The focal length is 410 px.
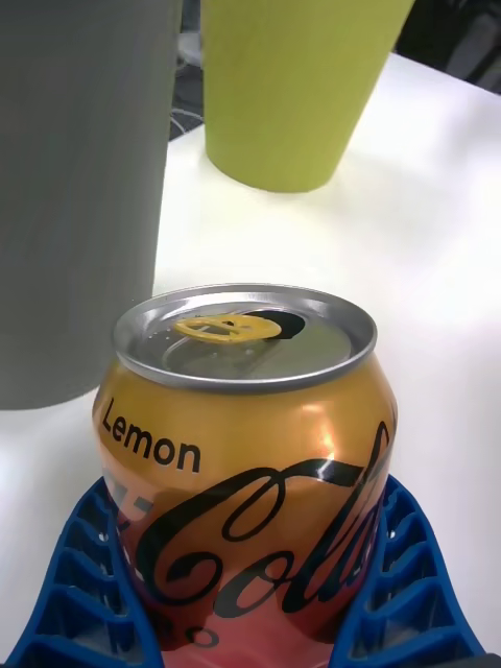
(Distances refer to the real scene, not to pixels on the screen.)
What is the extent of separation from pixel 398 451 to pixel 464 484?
0.158 ft

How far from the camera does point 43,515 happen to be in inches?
8.69

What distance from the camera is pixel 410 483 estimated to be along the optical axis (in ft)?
0.87

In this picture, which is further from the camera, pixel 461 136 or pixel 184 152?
pixel 461 136

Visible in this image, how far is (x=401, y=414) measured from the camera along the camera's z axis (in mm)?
297

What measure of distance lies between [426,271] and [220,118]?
10.02 inches

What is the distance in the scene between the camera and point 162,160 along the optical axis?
198mm

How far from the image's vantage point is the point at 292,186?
1.457ft

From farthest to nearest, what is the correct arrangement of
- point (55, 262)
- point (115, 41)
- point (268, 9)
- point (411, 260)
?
point (411, 260) > point (268, 9) > point (55, 262) > point (115, 41)

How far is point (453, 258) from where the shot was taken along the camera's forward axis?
42.6 centimetres

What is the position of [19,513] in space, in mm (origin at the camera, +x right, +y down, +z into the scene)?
(-124, 96, 220)

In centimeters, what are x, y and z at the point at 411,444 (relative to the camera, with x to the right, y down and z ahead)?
(11.3, 7.5, 28.4)

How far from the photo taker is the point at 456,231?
45.8 cm

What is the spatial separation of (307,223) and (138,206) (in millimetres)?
260

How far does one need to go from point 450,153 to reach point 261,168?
32.1cm

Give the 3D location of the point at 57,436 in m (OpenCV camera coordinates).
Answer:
(-0.116, 0.061, 0.248)

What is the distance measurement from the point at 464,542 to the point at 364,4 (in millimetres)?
382

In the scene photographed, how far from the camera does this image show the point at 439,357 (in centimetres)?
33.8

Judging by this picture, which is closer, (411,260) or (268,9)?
(268,9)

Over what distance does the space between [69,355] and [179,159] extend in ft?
1.02

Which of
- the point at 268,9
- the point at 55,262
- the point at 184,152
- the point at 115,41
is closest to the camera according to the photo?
the point at 115,41

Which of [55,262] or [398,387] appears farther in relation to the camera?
[398,387]

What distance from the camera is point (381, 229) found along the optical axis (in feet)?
1.43
